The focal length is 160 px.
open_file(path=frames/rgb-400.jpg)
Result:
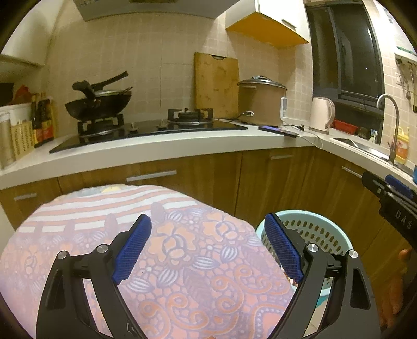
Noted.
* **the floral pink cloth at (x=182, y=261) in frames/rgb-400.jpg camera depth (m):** 0.20
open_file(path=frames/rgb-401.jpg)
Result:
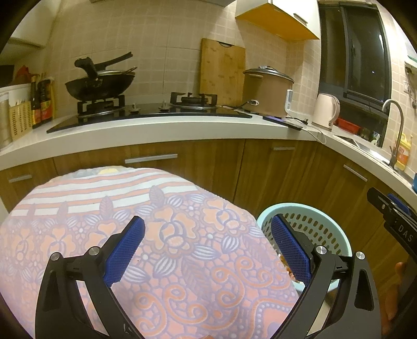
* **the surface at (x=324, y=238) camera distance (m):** 0.34
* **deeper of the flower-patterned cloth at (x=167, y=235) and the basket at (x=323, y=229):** basket
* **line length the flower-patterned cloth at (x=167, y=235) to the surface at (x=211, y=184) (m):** 0.33
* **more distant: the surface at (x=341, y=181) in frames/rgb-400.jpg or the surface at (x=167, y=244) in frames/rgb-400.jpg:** surface at (x=341, y=181) in frames/rgb-400.jpg
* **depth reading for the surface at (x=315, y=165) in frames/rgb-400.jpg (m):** 0.69
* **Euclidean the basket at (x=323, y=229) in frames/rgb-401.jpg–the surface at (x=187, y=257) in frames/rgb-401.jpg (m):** 0.39
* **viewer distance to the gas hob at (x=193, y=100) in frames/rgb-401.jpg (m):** 0.63
